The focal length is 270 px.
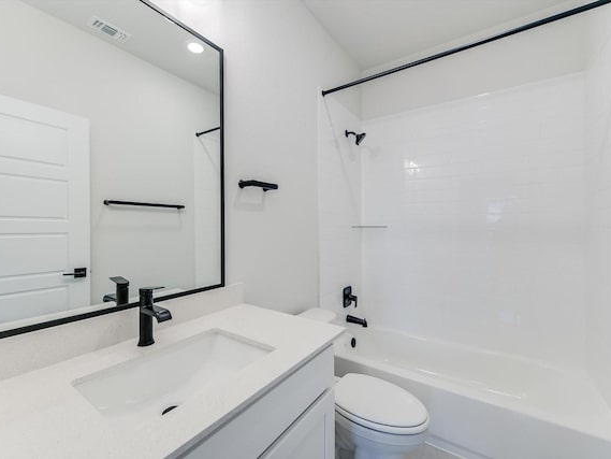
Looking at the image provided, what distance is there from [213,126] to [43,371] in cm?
102

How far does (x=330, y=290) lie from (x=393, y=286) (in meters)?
0.66

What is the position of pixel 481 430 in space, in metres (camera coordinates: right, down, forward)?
(0.87, 0.99, 1.38)

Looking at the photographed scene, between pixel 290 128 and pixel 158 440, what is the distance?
1586 mm

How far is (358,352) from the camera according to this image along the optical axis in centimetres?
226

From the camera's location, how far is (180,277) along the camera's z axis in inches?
43.1

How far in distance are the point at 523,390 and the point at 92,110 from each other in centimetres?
275

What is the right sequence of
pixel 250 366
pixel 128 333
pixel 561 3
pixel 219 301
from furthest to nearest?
1. pixel 561 3
2. pixel 219 301
3. pixel 128 333
4. pixel 250 366

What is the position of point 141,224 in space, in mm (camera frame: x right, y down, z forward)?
(-602, -20, 977)

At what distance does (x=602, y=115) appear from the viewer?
1.52m

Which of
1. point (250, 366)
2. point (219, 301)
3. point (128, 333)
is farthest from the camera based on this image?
point (219, 301)

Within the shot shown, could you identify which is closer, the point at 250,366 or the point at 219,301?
the point at 250,366

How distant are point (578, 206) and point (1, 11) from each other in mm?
2803

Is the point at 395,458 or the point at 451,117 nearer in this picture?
the point at 395,458

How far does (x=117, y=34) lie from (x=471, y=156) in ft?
7.37

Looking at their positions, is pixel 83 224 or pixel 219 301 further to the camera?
pixel 219 301

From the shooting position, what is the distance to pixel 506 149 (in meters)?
2.00

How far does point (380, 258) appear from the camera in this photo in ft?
8.05

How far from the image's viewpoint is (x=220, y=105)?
1235 millimetres

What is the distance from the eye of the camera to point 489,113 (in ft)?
6.73

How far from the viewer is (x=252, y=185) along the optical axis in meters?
1.35

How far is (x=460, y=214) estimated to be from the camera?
2.14 m

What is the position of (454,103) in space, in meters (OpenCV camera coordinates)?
(1.16, -0.98, 2.16)
